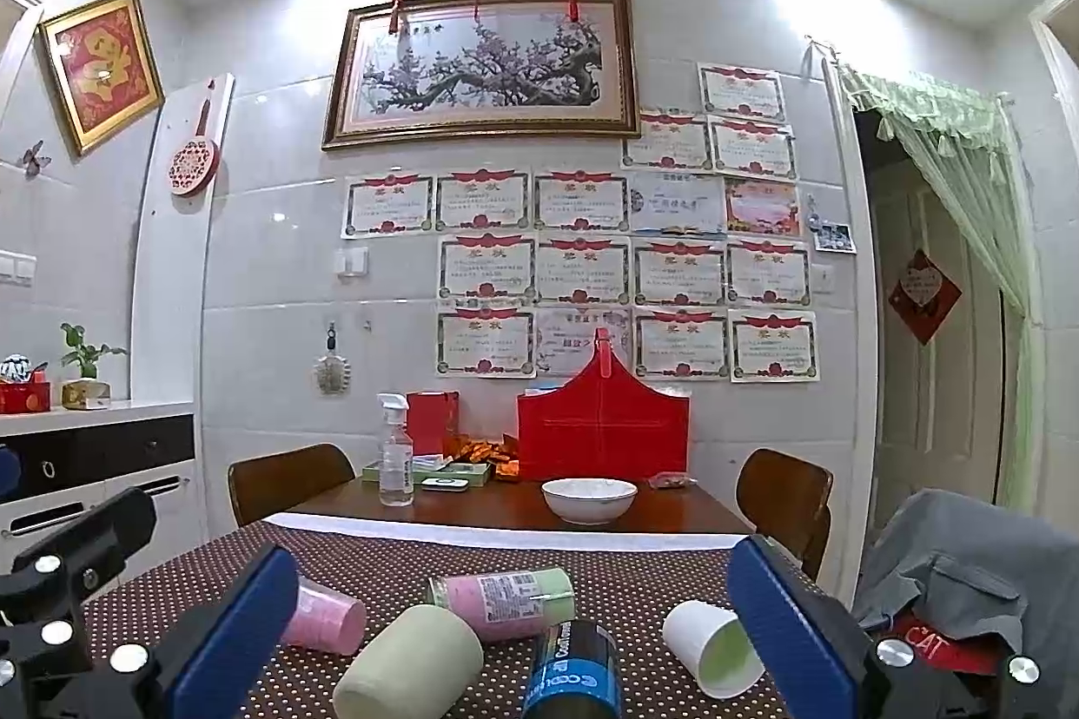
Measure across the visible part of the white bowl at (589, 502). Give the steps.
True size ≈ 14.6 cm
Opposite edges: (546, 501), (632, 501)
Apparent size = 632 - 546 = 86 px
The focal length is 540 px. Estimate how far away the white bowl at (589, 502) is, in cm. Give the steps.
Depth = focal length · true size / apparent size = 540 · 14.6 / 86 = 91.7 cm
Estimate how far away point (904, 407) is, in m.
2.011
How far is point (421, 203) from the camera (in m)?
1.502
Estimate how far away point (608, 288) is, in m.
1.458
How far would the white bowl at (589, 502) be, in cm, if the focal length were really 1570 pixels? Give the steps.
Depth = focal length · true size / apparent size = 1570 · 14.6 / 86 = 266.5 cm
